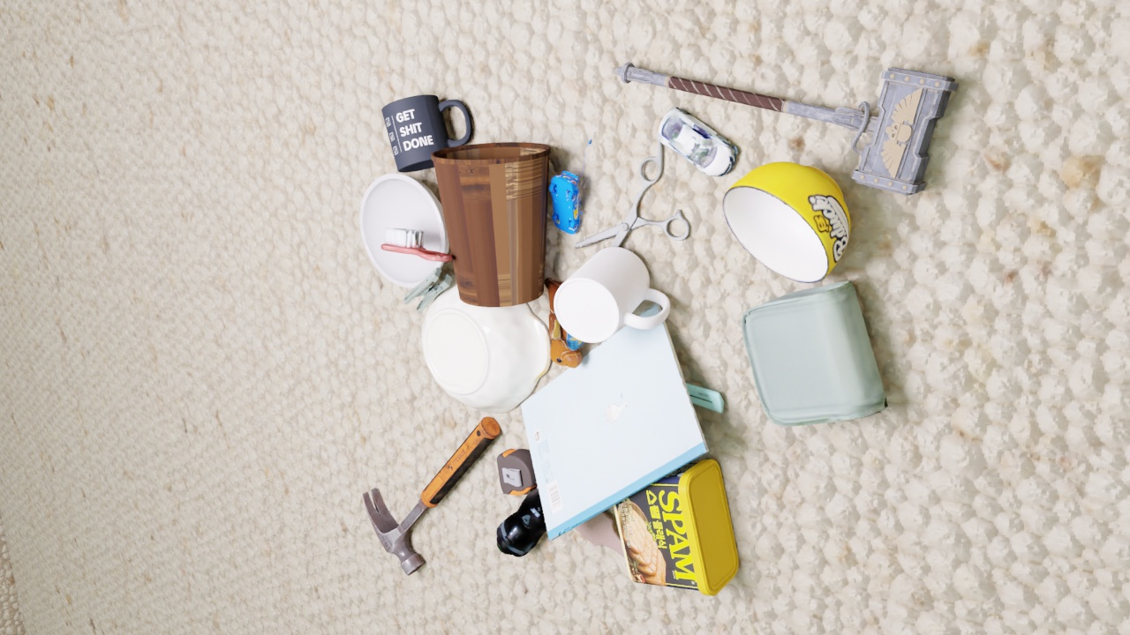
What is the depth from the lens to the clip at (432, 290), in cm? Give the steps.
Edge pixels: (403, 302), (448, 265)
True size across the view ~ 7.4 cm
Size in pixels = sqrt((448 - 403)**2 + (302 - 265)**2) = 58 px
Focal length ~ 810 px
Distance from the camera = focal length * true size / size in pixels = 810 * 7.4 / 58 = 103.3 cm
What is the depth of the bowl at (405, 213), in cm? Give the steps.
Edge pixels: (403, 174), (403, 288)
True size across the view ~ 14.9 cm
Size in pixels = 288 - 174 = 114 px
Distance from the camera = focal length * true size / size in pixels = 810 * 14.9 / 114 = 105.9 cm
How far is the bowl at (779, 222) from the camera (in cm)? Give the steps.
Edge pixels: (724, 217), (850, 217)
True size across the view ~ 11.5 cm
Size in pixels = 850 - 724 = 126 px
Distance from the camera = focal length * true size / size in pixels = 810 * 11.5 / 126 = 73.9 cm
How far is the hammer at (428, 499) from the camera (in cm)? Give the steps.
Edge pixels: (368, 516), (501, 432)
True size across the view ~ 22.3 cm
Size in pixels = sqrt((501 - 368)**2 + (516 - 432)**2) = 157 px
Distance from the camera = focal length * true size / size in pixels = 810 * 22.3 / 157 = 115.1 cm
